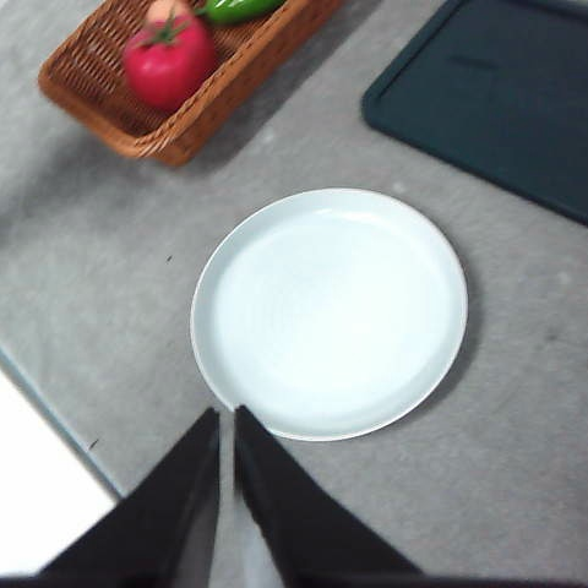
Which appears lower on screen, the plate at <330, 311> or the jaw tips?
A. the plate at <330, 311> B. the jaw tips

B.

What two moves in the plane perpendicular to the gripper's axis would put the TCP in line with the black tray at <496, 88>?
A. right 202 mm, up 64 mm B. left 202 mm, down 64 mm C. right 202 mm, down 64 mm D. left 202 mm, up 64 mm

A.

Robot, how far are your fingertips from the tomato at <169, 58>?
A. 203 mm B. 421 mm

B.

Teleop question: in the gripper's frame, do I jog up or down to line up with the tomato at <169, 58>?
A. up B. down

A.

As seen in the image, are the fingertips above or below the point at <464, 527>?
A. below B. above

B.

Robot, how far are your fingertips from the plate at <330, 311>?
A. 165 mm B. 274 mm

B.

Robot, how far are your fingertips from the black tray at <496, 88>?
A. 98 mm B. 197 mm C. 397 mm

C.

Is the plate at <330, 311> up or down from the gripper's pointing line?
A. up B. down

B.

